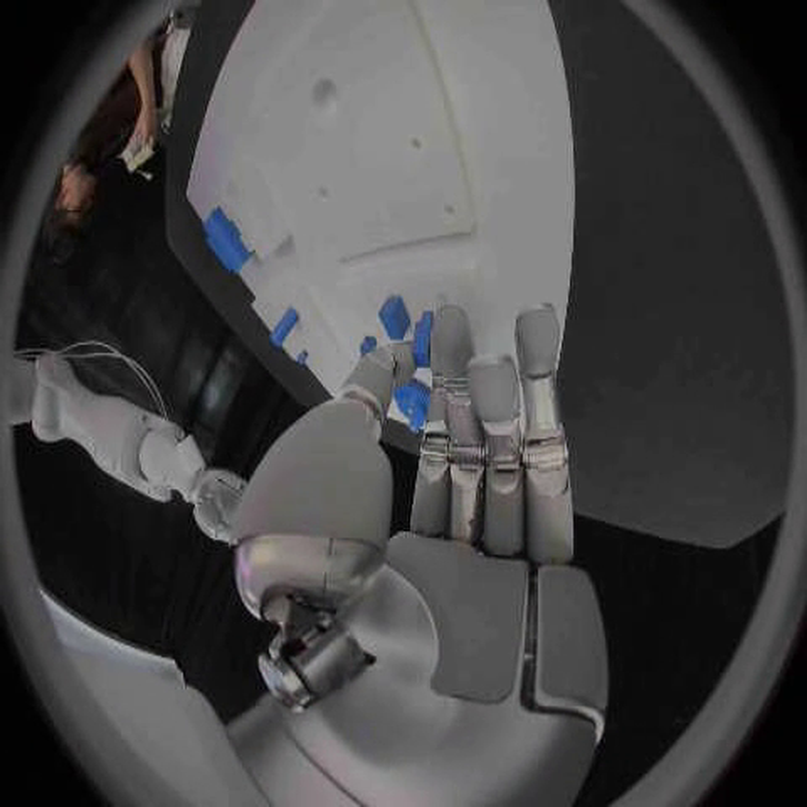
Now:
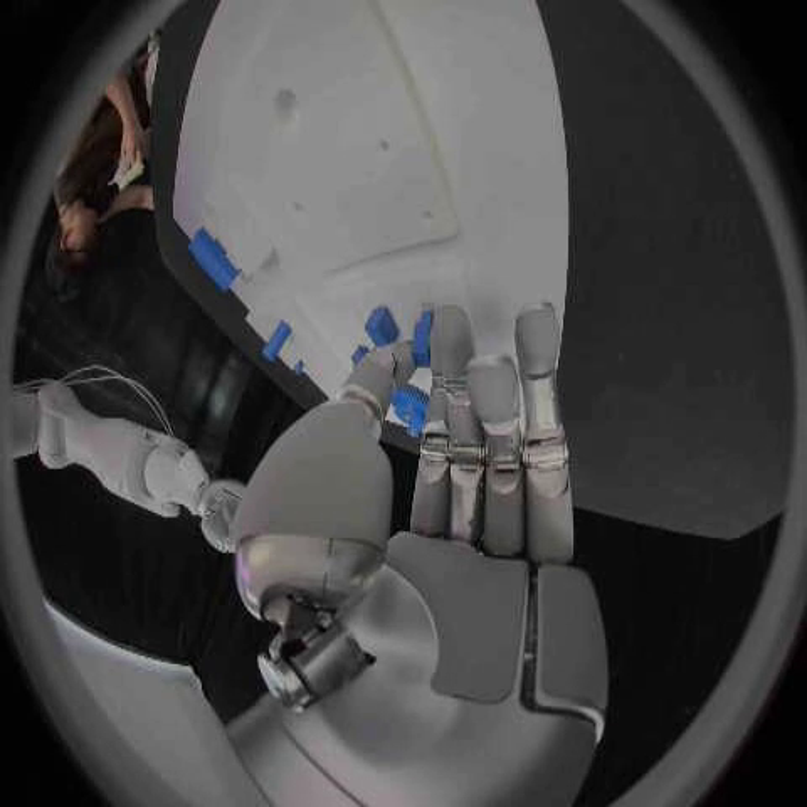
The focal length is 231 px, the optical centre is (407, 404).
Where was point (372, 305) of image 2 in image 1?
[386, 294]
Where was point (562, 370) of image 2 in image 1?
[562, 370]
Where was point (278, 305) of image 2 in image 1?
[288, 290]
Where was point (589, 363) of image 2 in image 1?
[588, 363]
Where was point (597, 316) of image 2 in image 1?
[597, 317]
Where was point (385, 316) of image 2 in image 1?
[399, 305]
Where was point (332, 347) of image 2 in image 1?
[338, 337]
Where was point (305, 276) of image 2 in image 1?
[319, 262]
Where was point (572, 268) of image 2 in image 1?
[575, 270]
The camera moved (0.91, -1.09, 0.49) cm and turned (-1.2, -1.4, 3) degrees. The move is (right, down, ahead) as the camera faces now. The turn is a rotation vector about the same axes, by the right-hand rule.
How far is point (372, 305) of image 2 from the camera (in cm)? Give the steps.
Match in image 1: (386, 294)
Lens distortion: too large to triangulate
Depth by eye ~ 15.4 cm
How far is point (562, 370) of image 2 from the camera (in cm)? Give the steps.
Match in image 1: (562, 370)
Lens distortion: too large to triangulate
Depth by eye ~ 13.9 cm
